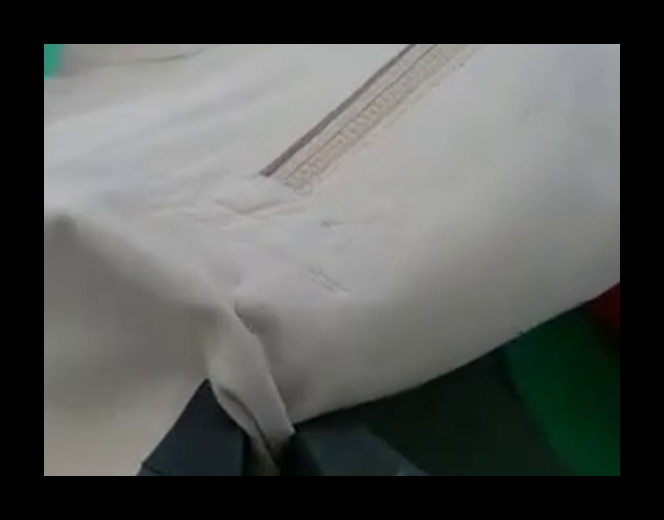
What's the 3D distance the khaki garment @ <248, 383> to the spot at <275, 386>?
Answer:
0.4 centimetres
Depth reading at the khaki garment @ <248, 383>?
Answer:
9.0 centimetres
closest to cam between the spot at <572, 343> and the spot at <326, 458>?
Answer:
The spot at <326, 458>
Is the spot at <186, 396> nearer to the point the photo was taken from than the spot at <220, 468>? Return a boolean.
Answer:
False
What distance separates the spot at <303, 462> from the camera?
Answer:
8.0 centimetres
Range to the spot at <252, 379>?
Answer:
9.0 centimetres
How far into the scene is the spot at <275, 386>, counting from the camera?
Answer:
9.2 centimetres
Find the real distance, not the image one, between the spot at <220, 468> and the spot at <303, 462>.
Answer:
1.2 centimetres
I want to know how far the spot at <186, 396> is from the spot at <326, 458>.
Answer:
3.7 centimetres
